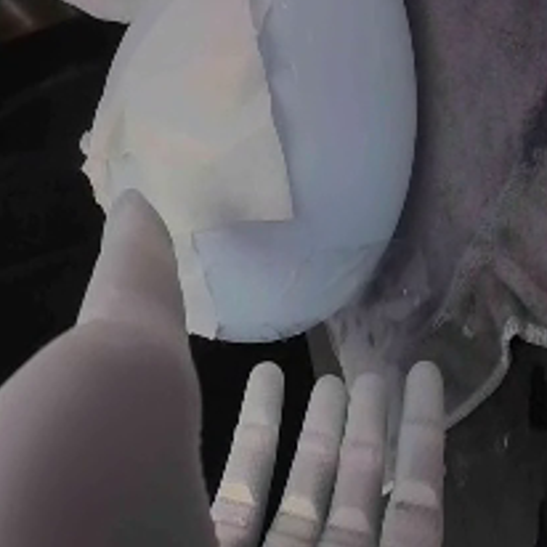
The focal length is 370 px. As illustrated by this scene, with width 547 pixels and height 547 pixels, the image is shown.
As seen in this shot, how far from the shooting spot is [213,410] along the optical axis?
66.4 cm

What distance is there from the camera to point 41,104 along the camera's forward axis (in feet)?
3.374

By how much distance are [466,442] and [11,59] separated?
4.474ft

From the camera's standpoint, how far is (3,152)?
3.218ft

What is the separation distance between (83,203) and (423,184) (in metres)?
0.902

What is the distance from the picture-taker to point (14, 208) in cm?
89.1

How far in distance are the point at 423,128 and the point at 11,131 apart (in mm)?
1253

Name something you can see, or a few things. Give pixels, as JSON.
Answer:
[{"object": "balloon", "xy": [349, 144]}, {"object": "mask", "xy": [208, 102]}]

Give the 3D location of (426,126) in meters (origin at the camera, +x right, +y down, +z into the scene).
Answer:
(0.087, -0.068, 0.202)

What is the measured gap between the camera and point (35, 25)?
92.4cm

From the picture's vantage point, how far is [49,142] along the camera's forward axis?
98.6 cm

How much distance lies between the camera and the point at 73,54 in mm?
1033

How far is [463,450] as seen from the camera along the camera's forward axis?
183 millimetres

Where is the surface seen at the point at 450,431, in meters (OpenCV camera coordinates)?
(0.104, 0.063, 0.194)

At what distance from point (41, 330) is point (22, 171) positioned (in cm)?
47.7
